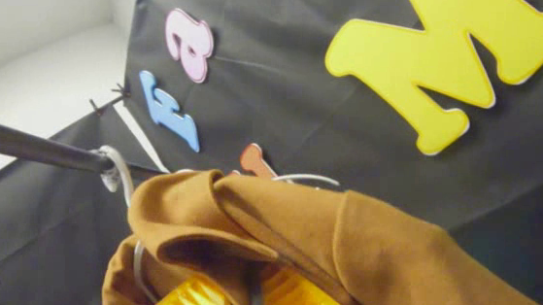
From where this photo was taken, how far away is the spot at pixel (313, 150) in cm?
69.2 cm

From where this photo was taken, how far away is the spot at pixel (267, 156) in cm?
79.8 cm

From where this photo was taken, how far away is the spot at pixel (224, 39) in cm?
70.9 cm

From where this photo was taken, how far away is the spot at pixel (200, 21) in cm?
73.1 cm

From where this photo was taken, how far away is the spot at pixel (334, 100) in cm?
59.5 cm

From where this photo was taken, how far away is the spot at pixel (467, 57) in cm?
38.6 cm

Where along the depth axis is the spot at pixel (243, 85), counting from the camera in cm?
74.1 cm

